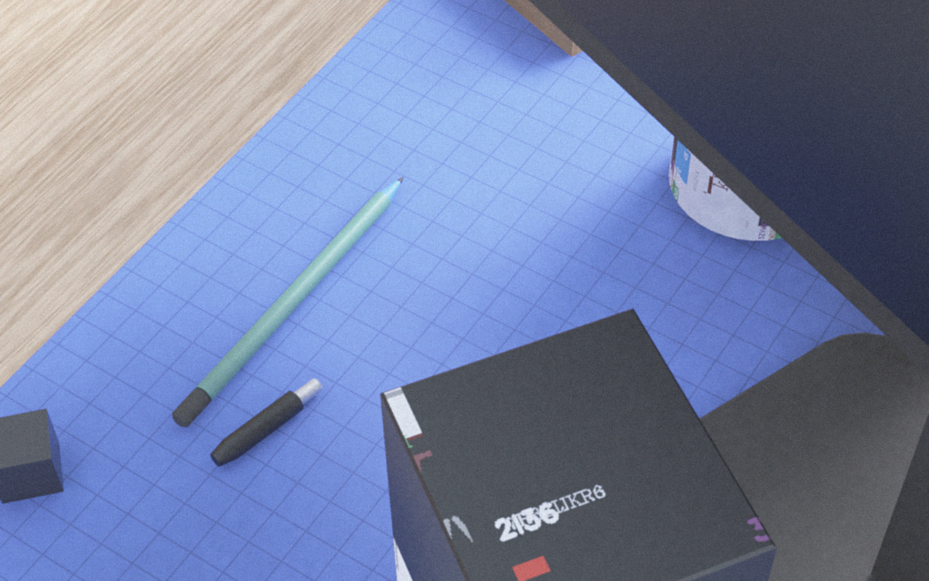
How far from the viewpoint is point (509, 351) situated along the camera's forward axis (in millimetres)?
392

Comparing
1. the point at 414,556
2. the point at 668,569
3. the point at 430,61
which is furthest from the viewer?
the point at 430,61

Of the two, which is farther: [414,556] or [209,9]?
[209,9]

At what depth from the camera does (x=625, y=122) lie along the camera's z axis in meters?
0.706

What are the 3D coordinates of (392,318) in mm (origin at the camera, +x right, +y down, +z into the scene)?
(-28, 11, 642)

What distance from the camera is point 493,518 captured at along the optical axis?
364 millimetres

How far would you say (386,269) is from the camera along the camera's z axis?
0.657 metres

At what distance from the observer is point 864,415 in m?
0.599

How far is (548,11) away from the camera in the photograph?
1.798 ft

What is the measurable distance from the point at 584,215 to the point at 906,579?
0.205m

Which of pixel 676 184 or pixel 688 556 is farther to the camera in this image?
pixel 676 184

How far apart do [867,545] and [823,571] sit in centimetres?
1.9

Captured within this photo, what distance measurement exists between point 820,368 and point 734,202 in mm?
74

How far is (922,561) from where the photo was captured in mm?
526

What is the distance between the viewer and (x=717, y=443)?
0.592 m

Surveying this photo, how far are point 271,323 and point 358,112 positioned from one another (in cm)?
12.2

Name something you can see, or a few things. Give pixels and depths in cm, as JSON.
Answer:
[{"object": "plug", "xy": [264, 423], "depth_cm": 60.2}]

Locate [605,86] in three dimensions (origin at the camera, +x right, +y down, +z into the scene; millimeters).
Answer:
(61, -88, 719)
